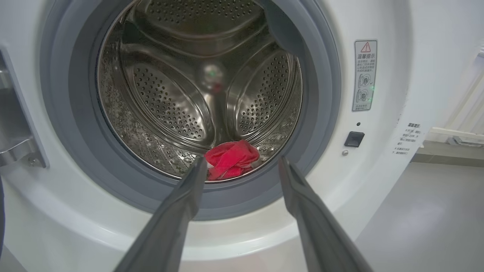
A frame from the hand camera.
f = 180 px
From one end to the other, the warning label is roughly 0.08 m.
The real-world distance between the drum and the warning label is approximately 0.45 m.
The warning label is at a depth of 0.20 m.
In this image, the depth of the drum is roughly 0.51 m.
